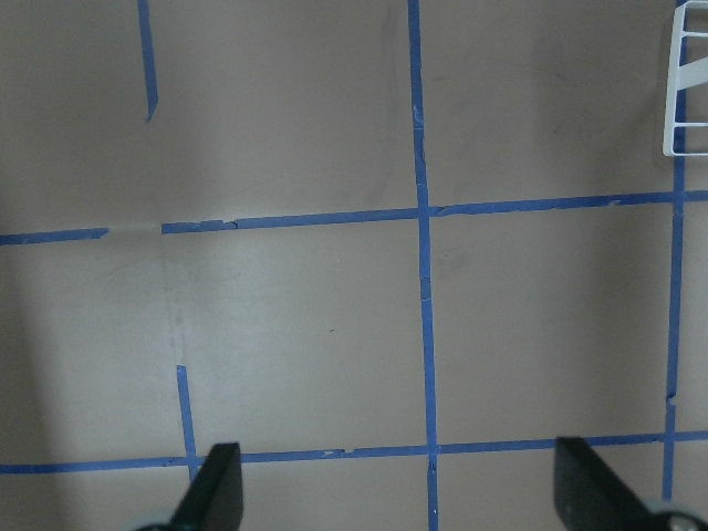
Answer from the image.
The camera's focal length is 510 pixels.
Please tell me the depth of pixel x=445, y=83 as seen from the camera.
A: 0.21 m
B: 0.31 m
C: 0.14 m
D: 0.47 m
Answer: D
What depth would a depth sensor at the camera report for pixel x=446, y=52?
A: 0.46 m
B: 0.28 m
C: 1.30 m
D: 0.77 m
Answer: A
the depth at pixel x=251, y=459?
A: 0.35 m
B: 0.52 m
C: 0.79 m
Answer: B
Guess how far pixel x=459, y=267 is from the lens.
A: 0.12 m
B: 0.24 m
C: 0.49 m
D: 0.06 m
Answer: C
Are the camera and pixel x=232, y=145 separated by more than 0.2 m?
A: Yes
B: No
Answer: A
